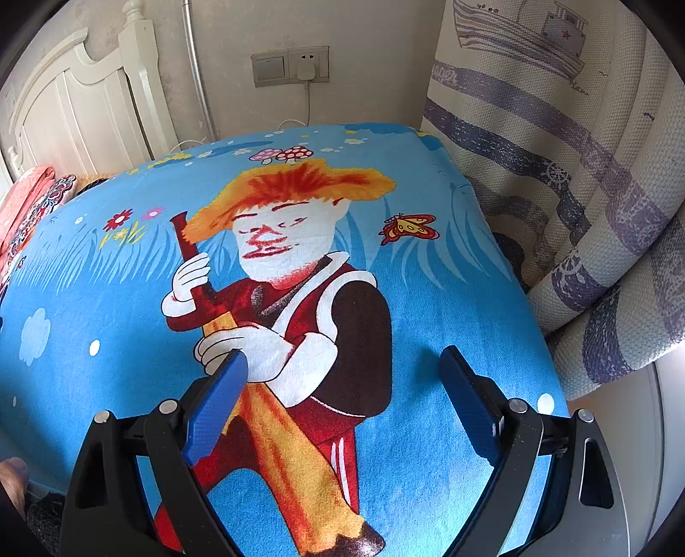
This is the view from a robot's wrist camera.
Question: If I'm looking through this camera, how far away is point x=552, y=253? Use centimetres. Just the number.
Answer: 20.9

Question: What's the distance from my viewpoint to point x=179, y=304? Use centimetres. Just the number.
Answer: 13.8

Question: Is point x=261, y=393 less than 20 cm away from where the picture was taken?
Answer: Yes.

